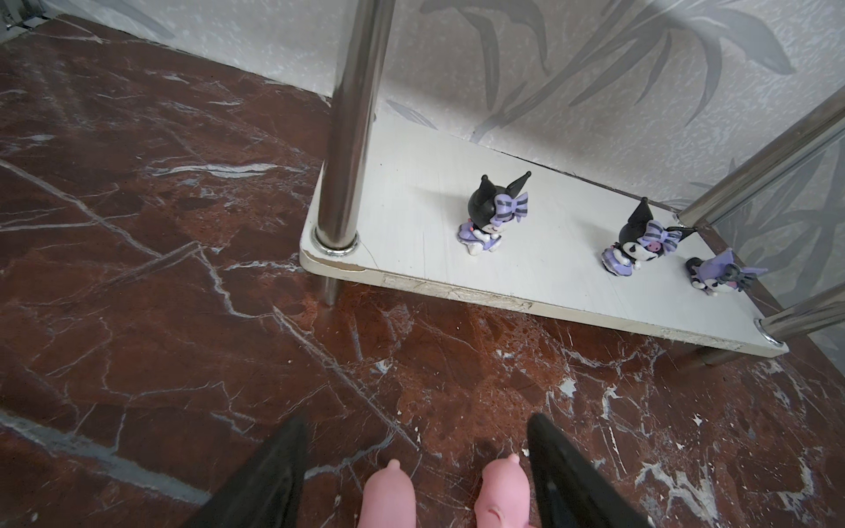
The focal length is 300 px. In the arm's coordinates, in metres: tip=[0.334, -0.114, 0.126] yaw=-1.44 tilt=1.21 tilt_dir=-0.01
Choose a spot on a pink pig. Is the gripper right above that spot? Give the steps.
Pink pig: pixel (388, 508)
Where the gripper would land: (351, 486)
Error right in the image ≈ 0.018 m
Error up in the image ≈ -0.011 m
Image right, in the arm's axes = (cos(yaw), sin(yaw)) = (cos(-1.44), sin(-1.44)) = (0.130, -0.991)
Image up, in the arm's axes = (-sin(yaw), cos(yaw)) = (0.991, 0.130)
Move = error right * image right + error up * image up = 0.018 * (0.130, -0.991) + (-0.011) * (0.991, 0.130) = (-0.009, -0.019) m
Goal = tip + move = (0.334, -0.114) + (-0.009, -0.019) = (0.325, -0.133) m
Length of the move = sqrt((-0.009)^2 + (-0.019)^2) = 0.021 m
Lined up (within 0.02 m)? 0.021 >= 0.02, so no
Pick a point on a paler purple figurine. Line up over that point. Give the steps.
Paler purple figurine: pixel (494, 206)
Where the gripper would land: (351, 486)
Error right in the image ≈ 0.056 m
Error up in the image ≈ 0.133 m
Image right, in the arm's axes = (cos(yaw), sin(yaw)) = (cos(-1.44), sin(-1.44)) = (0.130, -0.991)
Image up, in the arm's axes = (-sin(yaw), cos(yaw)) = (0.991, 0.130)
Move = error right * image right + error up * image up = 0.056 * (0.130, -0.991) + 0.133 * (0.991, 0.130) = (0.139, -0.038) m
Goal = tip + move = (0.334, -0.114) + (0.139, -0.038) = (0.473, -0.152) m
Length of the move = sqrt(0.139^2 + (-0.038)^2) = 0.144 m
Already lined up (within 0.02 m)? 0.144 >= 0.02, so no
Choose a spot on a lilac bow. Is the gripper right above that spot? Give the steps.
Lilac bow: pixel (655, 233)
Where the gripper would land: (351, 486)
Error right in the image ≈ 0.204 m
Error up in the image ≈ 0.149 m
Image right, in the arm's axes = (cos(yaw), sin(yaw)) = (cos(-1.44), sin(-1.44)) = (0.130, -0.991)
Image up, in the arm's axes = (-sin(yaw), cos(yaw)) = (0.991, 0.130)
Move = error right * image right + error up * image up = 0.204 * (0.130, -0.991) + 0.149 * (0.991, 0.130) = (0.174, -0.183) m
Goal = tip + move = (0.334, -0.114) + (0.174, -0.183) = (0.508, -0.297) m
Length of the move = sqrt(0.174^2 + (-0.183)^2) = 0.253 m
Lined up (within 0.02 m)? 0.253 >= 0.02, so no
